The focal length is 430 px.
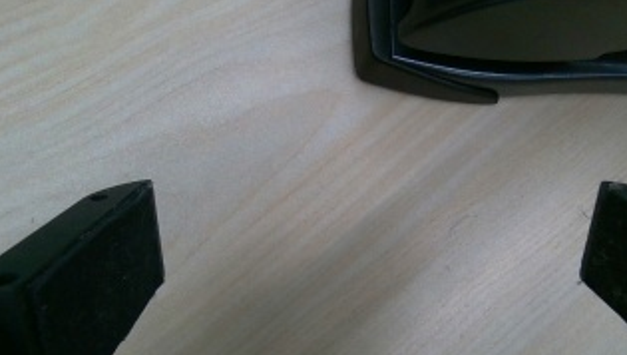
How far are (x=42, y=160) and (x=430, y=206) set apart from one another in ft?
0.389

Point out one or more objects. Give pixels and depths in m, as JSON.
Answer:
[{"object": "stapler", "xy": [560, 16], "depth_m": 0.111}]

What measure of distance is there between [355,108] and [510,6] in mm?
55

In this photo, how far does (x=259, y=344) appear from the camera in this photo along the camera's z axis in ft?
0.409

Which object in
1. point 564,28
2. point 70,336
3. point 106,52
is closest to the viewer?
point 70,336

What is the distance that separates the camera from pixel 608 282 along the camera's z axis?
0.260 ft

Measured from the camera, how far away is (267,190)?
135 mm

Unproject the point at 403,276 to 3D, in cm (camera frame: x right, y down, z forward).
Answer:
(2.8, 3.1, 13.4)

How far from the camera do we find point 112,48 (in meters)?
0.140

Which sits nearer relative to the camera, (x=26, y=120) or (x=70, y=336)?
(x=70, y=336)

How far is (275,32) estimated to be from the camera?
0.148m

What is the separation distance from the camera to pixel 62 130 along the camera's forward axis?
5.21 inches

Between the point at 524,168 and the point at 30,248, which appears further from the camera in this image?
the point at 524,168

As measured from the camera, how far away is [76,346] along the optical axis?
6.4cm

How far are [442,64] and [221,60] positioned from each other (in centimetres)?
7.1

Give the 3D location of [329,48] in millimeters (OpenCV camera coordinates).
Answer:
(6, -44, 149)

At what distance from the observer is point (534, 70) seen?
0.144m

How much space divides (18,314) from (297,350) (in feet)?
0.277
